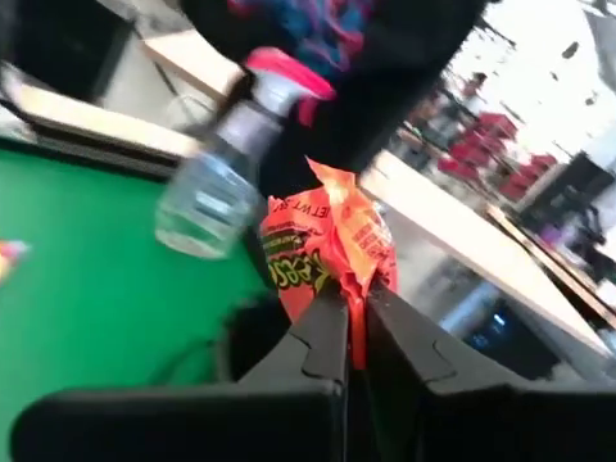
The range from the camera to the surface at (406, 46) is 0.47m.
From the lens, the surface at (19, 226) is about 0.41m away.
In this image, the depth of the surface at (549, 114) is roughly 4.01m.
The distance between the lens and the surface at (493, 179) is 3.86m.
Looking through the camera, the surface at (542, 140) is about 4.10m away.
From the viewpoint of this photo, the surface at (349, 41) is 0.46m away.
